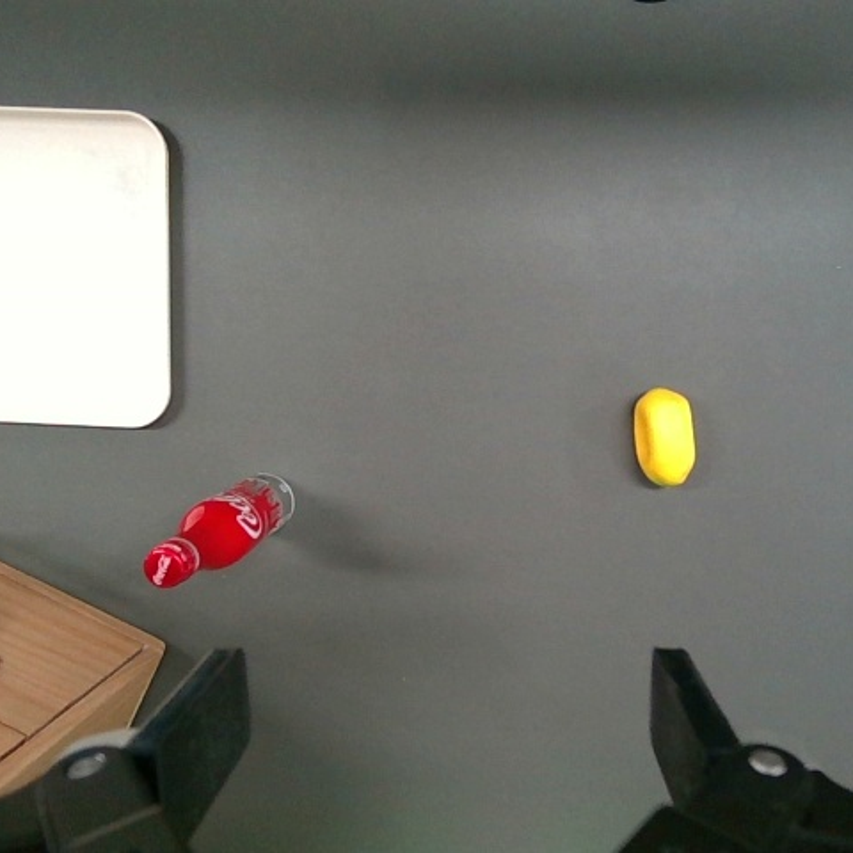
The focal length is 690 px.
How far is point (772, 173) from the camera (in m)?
0.582
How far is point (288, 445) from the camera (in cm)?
61.0
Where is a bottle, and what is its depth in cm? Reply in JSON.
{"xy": [230, 523], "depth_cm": 50.5}
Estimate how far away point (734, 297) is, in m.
0.593
